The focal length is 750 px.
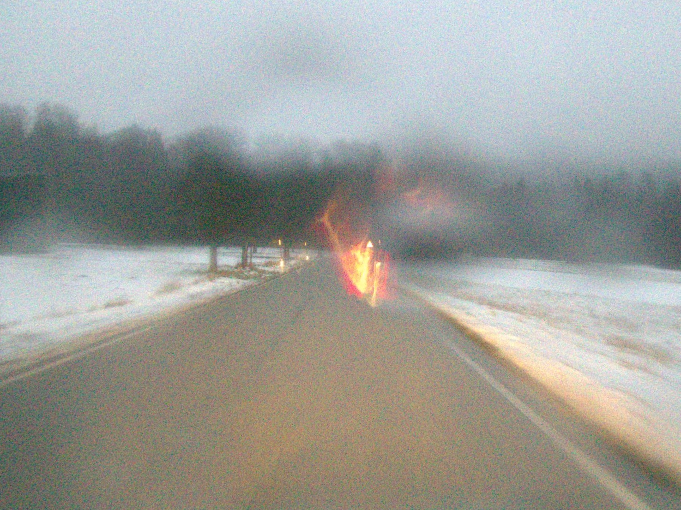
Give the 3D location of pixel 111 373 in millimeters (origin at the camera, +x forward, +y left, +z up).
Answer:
(9642, 2928, -1449)

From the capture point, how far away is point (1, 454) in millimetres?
5894

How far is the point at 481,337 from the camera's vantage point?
13.4 m

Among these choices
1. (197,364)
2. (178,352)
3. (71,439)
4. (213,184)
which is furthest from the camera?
(213,184)

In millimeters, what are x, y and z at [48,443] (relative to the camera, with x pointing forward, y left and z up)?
(6196, 2391, -1471)

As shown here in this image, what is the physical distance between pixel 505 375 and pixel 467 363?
0.84 meters

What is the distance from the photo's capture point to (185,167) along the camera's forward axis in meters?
41.0

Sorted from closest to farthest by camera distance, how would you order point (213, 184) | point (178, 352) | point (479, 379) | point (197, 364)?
point (479, 379), point (197, 364), point (178, 352), point (213, 184)

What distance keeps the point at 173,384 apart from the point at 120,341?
4684 millimetres

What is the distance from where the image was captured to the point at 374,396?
26.1 feet

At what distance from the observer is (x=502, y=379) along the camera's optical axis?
9.22 meters

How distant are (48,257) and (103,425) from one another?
29.7 ft

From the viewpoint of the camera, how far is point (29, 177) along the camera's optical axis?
14.7 meters

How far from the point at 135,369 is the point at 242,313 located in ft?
28.6

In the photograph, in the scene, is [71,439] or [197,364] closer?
[71,439]

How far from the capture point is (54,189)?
48.2 ft

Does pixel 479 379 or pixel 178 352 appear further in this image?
pixel 178 352

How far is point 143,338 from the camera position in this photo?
13.6 m

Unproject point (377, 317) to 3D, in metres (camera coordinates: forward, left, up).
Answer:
(17.59, -0.88, -1.41)

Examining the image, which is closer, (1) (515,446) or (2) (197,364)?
(1) (515,446)

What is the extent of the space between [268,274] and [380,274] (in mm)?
7976

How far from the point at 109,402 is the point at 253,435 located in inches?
84.1

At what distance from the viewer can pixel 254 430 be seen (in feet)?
21.5
